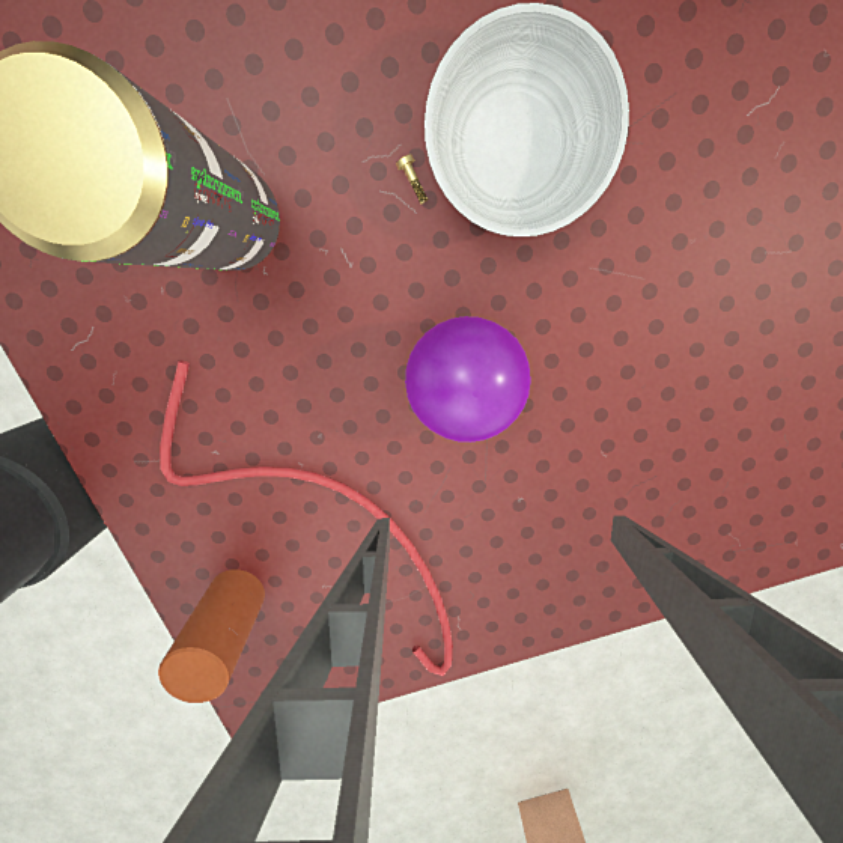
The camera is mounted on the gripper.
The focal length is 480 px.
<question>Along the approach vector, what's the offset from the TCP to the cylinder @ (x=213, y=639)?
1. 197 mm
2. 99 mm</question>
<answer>2</answer>
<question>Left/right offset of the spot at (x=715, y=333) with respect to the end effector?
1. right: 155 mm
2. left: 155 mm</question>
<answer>1</answer>
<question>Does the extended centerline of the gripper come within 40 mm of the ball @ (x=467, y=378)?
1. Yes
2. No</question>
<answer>1</answer>
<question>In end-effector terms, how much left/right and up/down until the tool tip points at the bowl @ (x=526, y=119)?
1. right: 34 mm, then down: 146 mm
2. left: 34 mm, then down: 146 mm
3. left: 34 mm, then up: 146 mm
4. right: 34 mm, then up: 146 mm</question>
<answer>4</answer>
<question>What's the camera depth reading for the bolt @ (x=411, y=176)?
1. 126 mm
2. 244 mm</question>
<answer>2</answer>
